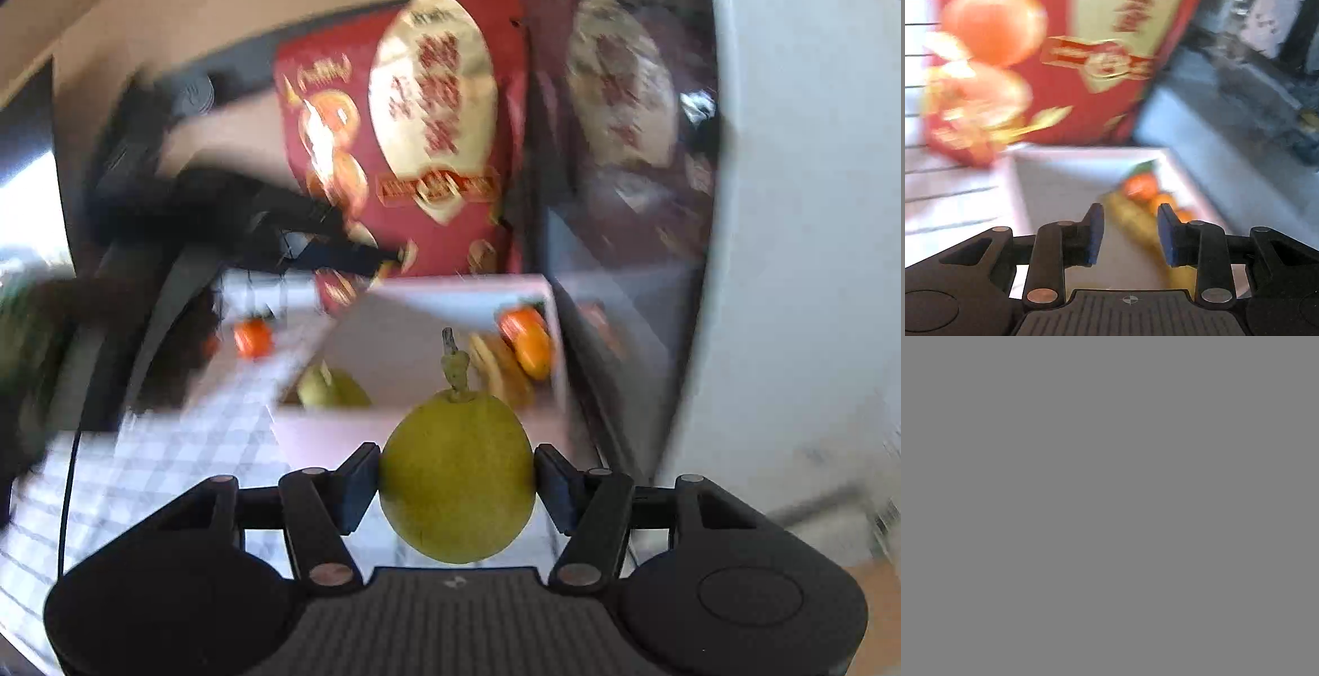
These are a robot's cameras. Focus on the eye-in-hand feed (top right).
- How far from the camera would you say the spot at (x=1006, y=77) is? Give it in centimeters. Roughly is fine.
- 24 centimeters
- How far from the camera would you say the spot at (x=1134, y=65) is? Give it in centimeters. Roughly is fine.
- 29 centimeters
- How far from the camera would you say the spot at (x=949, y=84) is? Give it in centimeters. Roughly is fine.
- 24 centimeters
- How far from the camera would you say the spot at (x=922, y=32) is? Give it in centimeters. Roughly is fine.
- 25 centimeters
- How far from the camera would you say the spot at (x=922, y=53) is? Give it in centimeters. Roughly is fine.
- 27 centimeters
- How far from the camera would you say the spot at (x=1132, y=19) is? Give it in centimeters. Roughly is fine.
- 25 centimeters
